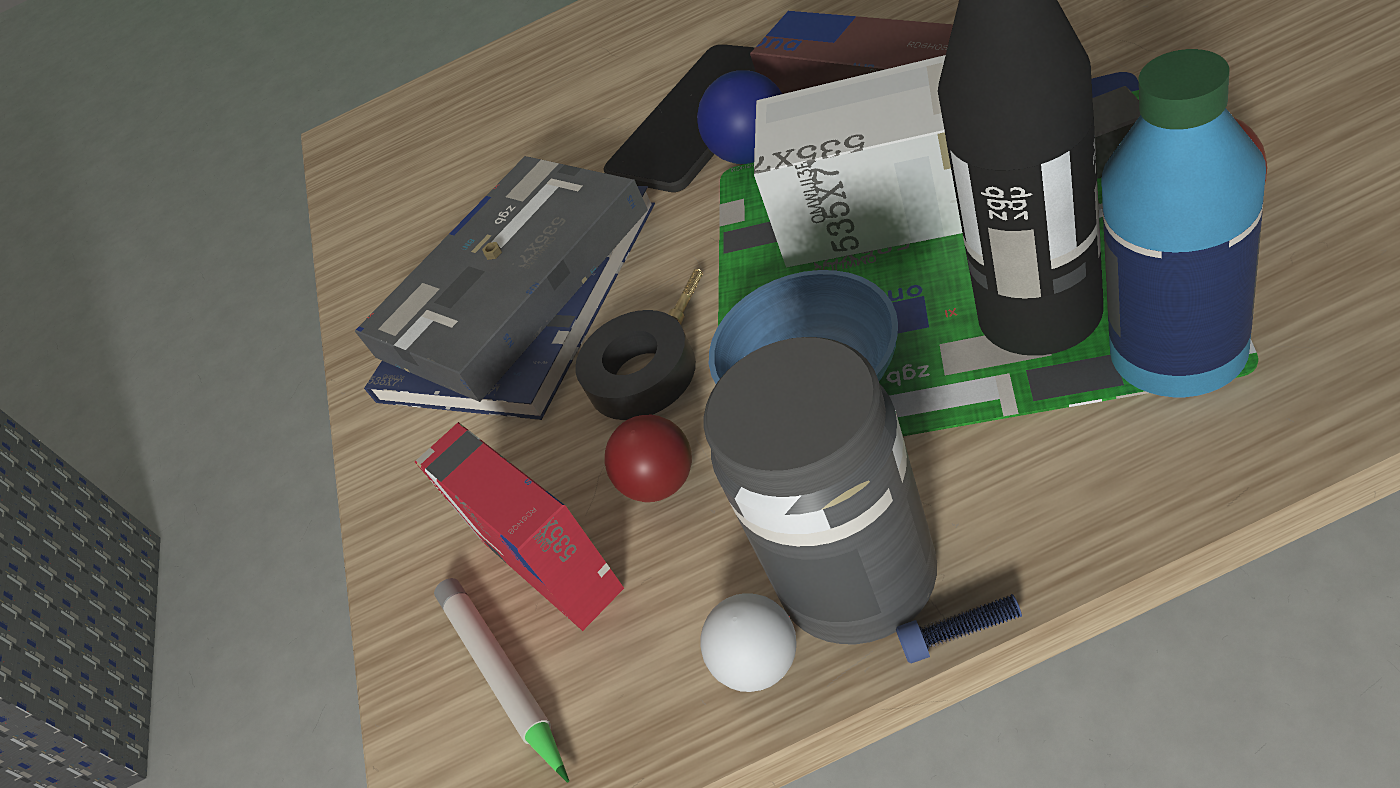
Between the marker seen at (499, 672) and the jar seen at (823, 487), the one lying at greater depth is the marker.
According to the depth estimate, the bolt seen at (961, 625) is 43 cm from the camera.
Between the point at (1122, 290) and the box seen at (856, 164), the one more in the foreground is the point at (1122, 290).
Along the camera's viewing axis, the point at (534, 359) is 61 cm out.
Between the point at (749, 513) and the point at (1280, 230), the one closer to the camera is the point at (749, 513).
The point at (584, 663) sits 49 cm from the camera.
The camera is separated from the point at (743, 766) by 43 cm.
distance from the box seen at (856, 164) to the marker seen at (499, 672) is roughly 31 cm
